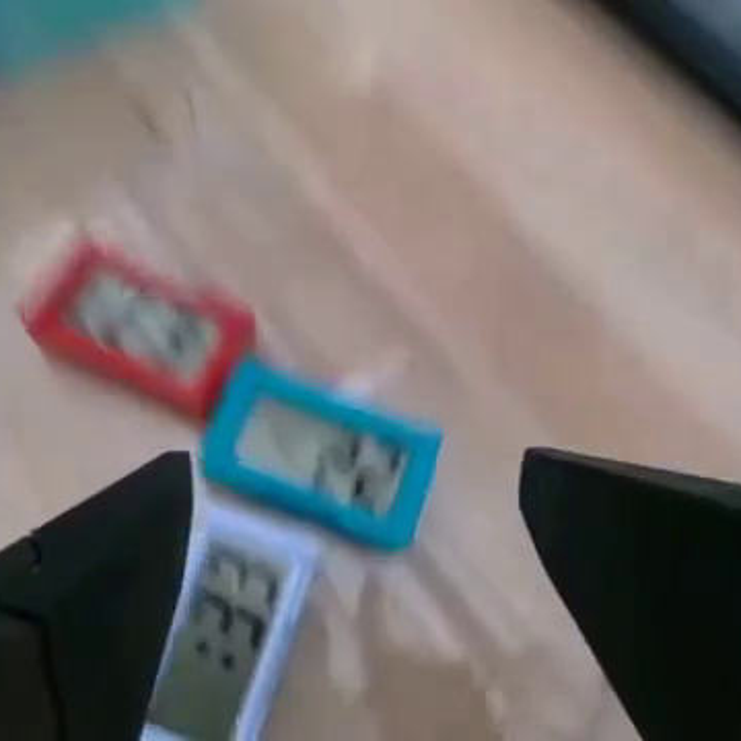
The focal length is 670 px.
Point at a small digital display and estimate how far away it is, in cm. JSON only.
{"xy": [338, 462], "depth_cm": 18.9}
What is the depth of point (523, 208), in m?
0.248
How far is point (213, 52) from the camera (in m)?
0.272
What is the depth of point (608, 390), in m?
0.220
